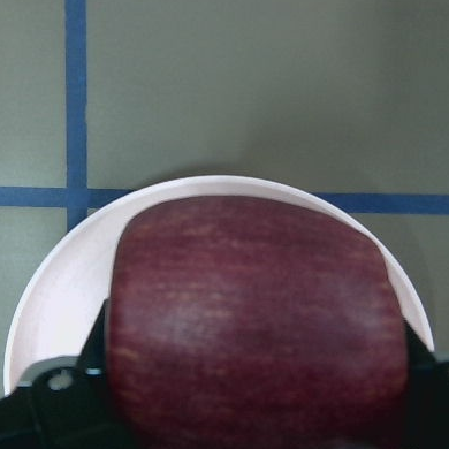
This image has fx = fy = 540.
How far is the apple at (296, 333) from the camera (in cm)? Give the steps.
True size ≈ 6.7 cm
Endpoints: (106, 333), (404, 333)
Size in the image = 404 - 106 = 298 px
Distance from the camera = focal length × true size / size in the image = 540 × 6.7 / 298 = 12.1 cm
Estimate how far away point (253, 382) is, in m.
0.112
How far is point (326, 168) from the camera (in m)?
0.256
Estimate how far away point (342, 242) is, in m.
0.133
